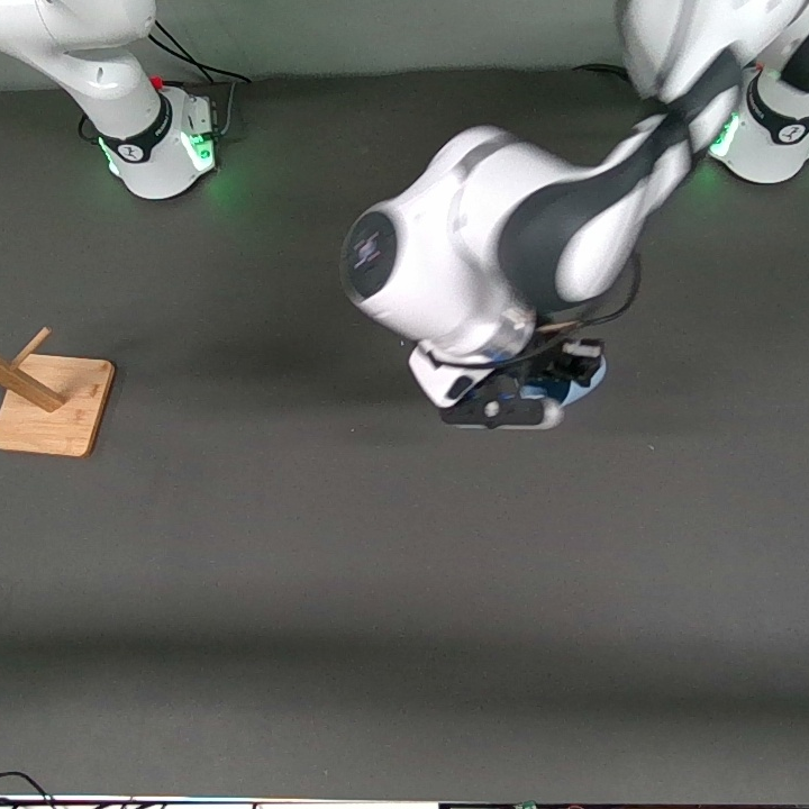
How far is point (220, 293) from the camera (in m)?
1.196
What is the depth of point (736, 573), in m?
1.006
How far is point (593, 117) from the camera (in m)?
1.288
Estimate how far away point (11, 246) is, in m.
1.250
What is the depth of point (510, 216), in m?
0.514
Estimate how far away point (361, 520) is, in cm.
106.0
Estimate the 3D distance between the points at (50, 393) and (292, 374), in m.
0.365
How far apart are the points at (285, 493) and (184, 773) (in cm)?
38.4
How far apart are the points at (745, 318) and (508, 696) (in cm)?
66.9
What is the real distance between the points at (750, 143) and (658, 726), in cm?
89.0
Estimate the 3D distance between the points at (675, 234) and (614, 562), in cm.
54.7
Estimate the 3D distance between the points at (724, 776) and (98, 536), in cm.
90.8
